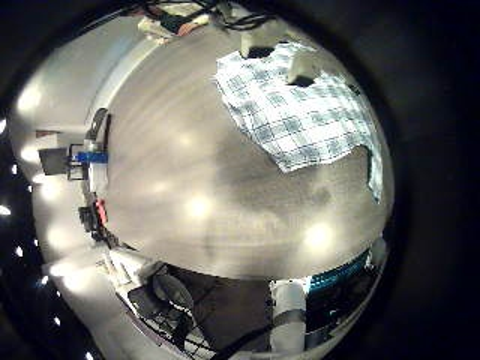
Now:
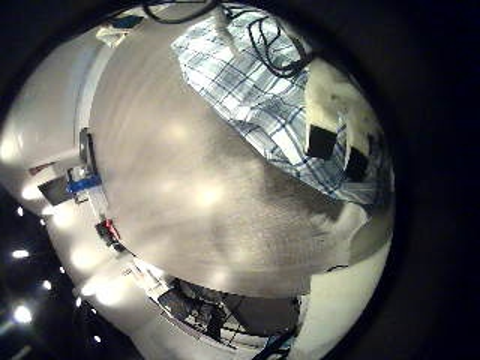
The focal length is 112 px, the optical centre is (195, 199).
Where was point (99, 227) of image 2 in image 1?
[82, 210]
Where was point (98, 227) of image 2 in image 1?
[81, 210]
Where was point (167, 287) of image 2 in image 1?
[139, 283]
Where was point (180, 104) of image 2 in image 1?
[208, 116]
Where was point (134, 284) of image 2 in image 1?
[104, 277]
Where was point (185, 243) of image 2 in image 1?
[181, 219]
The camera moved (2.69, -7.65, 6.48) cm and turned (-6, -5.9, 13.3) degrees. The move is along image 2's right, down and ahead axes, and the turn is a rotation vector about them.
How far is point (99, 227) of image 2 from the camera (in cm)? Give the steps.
In image 1: (82, 210)
Lens distortion: too large to triangulate
Estimated depth ~ 337.8 cm
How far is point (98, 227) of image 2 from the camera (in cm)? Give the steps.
In image 1: (81, 210)
Lens distortion: too large to triangulate
Estimated depth ~ 334.9 cm
